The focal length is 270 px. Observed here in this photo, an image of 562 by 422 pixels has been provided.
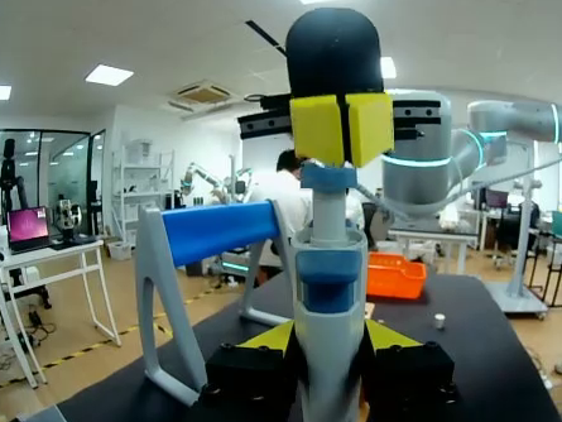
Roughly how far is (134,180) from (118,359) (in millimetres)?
3646

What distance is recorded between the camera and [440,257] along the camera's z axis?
3352 millimetres

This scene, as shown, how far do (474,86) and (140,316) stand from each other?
4296 mm

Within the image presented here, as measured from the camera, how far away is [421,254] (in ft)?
9.40

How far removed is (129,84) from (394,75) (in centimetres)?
377.8

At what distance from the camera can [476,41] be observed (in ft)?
5.71

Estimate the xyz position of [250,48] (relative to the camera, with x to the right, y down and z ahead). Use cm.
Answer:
(-41.6, -183.0, 264.1)

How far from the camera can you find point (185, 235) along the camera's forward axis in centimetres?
32.2

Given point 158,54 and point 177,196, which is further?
point 177,196

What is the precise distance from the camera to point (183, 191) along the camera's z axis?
10.112 feet

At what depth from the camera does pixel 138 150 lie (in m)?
4.22

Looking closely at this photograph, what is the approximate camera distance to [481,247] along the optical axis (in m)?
3.98

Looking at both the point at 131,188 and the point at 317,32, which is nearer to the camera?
the point at 317,32

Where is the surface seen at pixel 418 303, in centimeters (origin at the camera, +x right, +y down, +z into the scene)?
(35.5, 24.6, 60.8)

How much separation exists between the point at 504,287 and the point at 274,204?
2778 millimetres

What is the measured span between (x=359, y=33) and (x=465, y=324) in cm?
61.7

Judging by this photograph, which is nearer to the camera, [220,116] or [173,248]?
[173,248]

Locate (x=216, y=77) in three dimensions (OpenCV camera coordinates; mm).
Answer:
(-988, -1894, 3451)

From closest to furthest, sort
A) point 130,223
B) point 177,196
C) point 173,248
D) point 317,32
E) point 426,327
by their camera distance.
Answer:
point 317,32, point 173,248, point 426,327, point 130,223, point 177,196

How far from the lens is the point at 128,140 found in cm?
417.0

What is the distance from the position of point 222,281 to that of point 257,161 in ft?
13.26

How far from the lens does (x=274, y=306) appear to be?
2.133ft

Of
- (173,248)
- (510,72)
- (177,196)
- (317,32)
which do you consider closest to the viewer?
(317,32)
